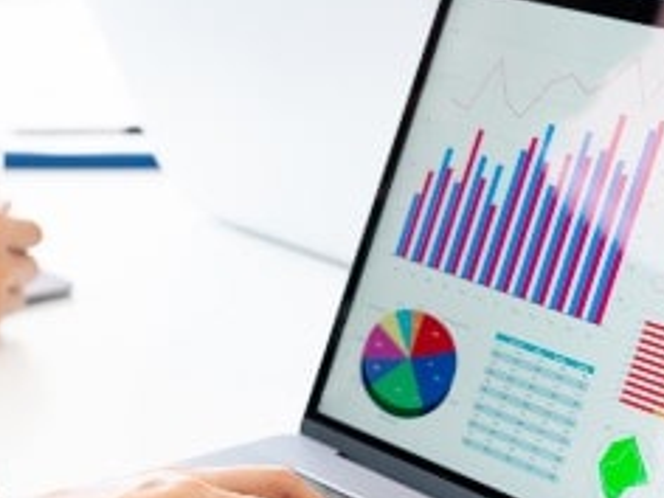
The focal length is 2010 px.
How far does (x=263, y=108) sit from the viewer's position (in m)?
1.55

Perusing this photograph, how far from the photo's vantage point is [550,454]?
1.05 metres

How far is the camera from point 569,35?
112 centimetres

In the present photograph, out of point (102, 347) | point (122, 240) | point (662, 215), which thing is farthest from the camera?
point (122, 240)

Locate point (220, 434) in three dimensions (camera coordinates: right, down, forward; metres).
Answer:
(-0.07, 0.11, 1.24)

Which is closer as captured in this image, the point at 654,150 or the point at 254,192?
the point at 654,150

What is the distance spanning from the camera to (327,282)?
5.11 feet

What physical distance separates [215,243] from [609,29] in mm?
615

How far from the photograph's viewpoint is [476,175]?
45.3 inches

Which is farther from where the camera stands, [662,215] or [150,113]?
[150,113]

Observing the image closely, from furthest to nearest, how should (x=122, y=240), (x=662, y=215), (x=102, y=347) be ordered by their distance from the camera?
(x=122, y=240)
(x=102, y=347)
(x=662, y=215)

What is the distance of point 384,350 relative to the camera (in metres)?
1.17

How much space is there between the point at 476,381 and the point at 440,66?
0.65ft

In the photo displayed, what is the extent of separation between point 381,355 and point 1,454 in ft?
0.79

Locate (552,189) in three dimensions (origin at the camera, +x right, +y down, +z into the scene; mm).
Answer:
(121, -33, 1101)

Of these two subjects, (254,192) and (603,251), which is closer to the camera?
(603,251)

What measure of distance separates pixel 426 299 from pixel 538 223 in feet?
0.30

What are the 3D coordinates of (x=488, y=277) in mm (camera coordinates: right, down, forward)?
(88, 16, 1126)

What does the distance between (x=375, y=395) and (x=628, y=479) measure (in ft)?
0.66

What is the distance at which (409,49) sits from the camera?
54.9 inches

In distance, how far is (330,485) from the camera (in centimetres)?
113

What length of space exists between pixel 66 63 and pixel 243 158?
555 mm

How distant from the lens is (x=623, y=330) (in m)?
1.04
